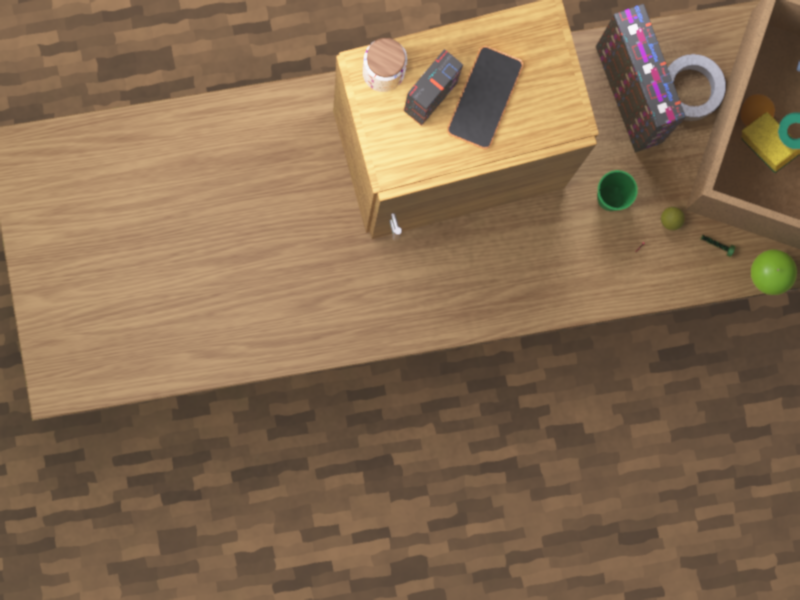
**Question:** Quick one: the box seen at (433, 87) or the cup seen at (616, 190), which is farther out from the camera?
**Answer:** the cup

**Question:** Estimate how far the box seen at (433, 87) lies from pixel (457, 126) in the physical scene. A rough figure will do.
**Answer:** 0.2 meters

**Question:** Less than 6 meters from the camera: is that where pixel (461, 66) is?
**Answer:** yes

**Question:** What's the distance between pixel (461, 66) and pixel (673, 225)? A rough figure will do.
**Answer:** 0.8 meters

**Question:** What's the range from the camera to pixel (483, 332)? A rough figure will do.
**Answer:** 4.9 meters

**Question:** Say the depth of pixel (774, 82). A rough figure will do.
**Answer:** 5.0 meters

